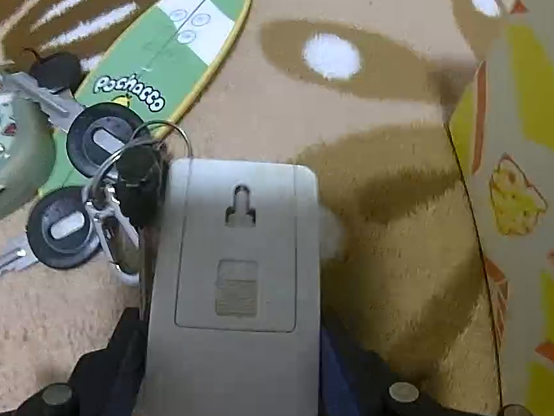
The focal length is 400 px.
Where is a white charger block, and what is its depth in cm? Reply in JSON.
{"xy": [229, 389], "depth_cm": 10.0}
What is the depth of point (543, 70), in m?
0.08
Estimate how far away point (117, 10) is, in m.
0.19
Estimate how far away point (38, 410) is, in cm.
6.9
